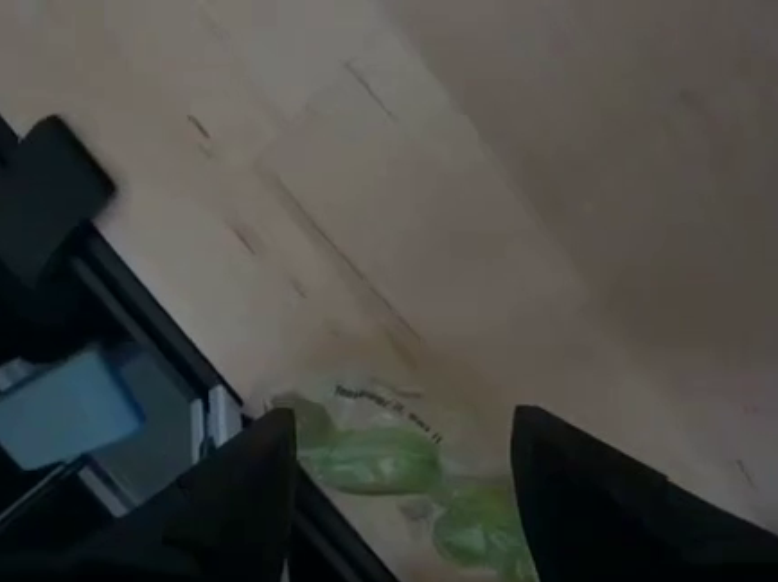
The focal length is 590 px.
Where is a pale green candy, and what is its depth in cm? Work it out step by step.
Position in the image: (380, 460)
Edge pixels: (309, 461), (439, 461)
Span in pixels = 439 - 309 = 130 px
Actual span: about 3.7 cm
Depth = focal length * actual span / span in pixels = 590 * 3.7 / 130 = 16.8 cm
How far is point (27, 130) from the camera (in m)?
0.158
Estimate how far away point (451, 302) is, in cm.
12.8
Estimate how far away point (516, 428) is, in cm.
9.8
